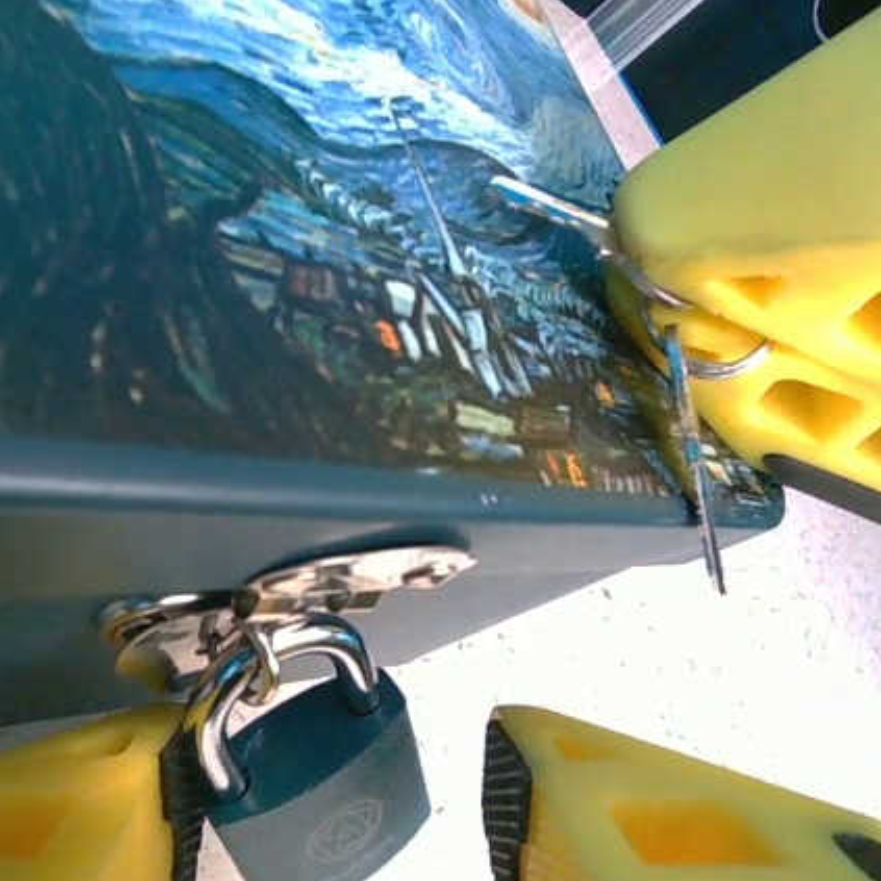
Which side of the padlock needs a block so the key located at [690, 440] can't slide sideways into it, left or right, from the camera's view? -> right
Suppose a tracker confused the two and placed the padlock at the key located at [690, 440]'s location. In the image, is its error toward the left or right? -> right
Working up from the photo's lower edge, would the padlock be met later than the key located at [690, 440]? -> no
